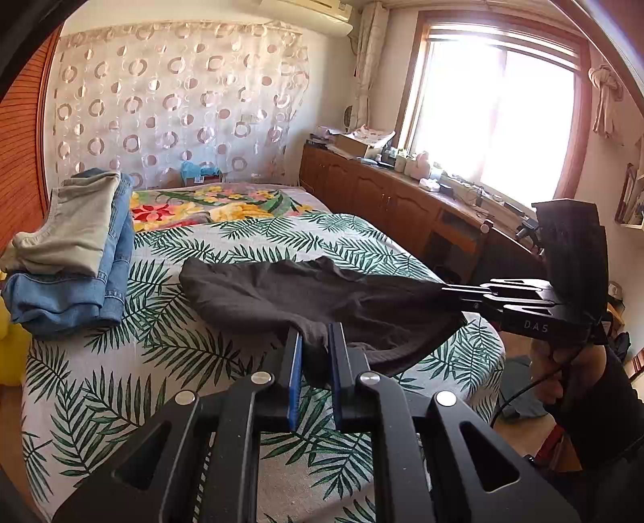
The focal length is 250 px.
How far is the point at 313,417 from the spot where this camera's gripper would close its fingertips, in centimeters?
11.5

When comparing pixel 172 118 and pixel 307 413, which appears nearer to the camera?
pixel 307 413

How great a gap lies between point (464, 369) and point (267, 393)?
30.0 cm

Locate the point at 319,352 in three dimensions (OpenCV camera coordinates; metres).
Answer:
(0.002, 0.040, 0.120)

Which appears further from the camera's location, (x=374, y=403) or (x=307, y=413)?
(x=307, y=413)

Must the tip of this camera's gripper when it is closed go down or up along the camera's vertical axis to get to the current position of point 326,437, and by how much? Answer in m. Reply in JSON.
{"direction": "down", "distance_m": 0.108}

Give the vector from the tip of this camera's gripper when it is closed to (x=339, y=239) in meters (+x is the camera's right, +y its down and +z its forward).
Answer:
(0.045, -0.096, 0.348)

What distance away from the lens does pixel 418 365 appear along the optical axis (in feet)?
0.871

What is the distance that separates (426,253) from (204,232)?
4.417 feet

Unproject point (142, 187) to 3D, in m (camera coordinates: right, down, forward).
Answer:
(-1.375, -0.665, 1.545)

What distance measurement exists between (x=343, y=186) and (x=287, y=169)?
636 millimetres

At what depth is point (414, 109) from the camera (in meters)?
1.635

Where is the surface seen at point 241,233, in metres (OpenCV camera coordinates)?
(-0.131, -0.067, 0.425)

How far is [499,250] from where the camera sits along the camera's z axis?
0.643 m

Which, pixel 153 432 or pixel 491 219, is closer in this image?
pixel 153 432

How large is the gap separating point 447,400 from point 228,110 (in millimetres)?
2135

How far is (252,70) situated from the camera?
4.745ft

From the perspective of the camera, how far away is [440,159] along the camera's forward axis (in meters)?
1.623

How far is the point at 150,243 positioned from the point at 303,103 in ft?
6.828

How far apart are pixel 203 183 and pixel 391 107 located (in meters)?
1.649

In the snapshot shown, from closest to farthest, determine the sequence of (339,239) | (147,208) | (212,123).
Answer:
(339,239) → (147,208) → (212,123)

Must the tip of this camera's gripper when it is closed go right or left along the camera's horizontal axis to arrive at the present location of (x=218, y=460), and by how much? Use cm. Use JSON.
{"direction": "left", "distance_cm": 2.3}

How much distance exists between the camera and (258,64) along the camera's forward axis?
1.433 meters

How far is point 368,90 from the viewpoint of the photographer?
1.737 meters

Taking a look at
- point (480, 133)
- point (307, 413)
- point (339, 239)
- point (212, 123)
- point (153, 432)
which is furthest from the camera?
point (212, 123)

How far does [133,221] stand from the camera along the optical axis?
85.2 centimetres

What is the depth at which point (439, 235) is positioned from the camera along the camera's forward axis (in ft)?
4.473
